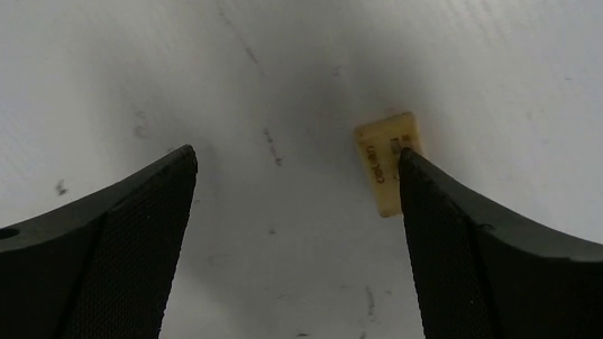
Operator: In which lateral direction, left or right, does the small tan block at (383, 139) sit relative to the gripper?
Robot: right
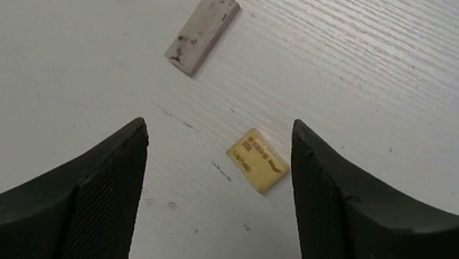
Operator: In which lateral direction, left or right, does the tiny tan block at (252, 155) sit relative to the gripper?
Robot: right
